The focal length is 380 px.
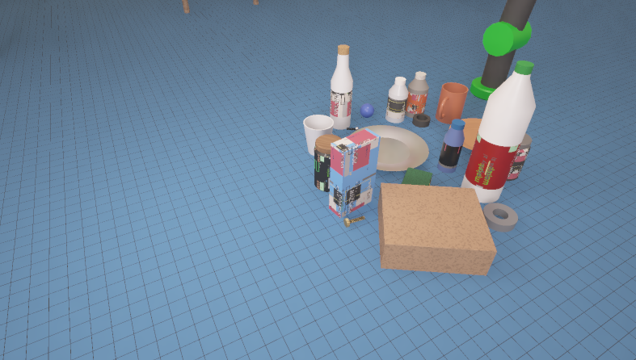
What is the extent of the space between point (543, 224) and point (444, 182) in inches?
8.99

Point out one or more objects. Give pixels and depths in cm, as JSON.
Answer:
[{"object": "mug", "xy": [451, 102], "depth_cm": 109.0}, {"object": "bottle", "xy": [452, 147], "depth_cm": 89.8}, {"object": "cup", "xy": [318, 124], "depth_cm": 100.6}]

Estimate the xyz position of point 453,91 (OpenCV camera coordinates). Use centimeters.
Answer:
(41.0, -26.7, 114.0)

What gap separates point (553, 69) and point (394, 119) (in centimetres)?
81.2

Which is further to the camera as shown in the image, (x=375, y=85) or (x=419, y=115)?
(x=375, y=85)

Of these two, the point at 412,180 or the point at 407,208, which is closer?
the point at 407,208

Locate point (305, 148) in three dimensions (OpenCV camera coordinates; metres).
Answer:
(-0.034, -0.083, 1.025)

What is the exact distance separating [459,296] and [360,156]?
31.2cm

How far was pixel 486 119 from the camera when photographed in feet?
2.50

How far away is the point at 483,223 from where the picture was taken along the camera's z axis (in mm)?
713

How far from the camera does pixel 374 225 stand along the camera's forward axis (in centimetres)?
80.4

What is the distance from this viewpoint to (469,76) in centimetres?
140.4

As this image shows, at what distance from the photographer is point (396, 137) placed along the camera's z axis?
1.06 meters

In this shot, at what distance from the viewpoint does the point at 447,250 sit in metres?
0.67

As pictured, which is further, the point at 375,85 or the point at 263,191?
the point at 375,85

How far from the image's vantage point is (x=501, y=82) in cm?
123.1

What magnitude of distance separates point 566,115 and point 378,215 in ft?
2.60

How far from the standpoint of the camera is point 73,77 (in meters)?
1.36
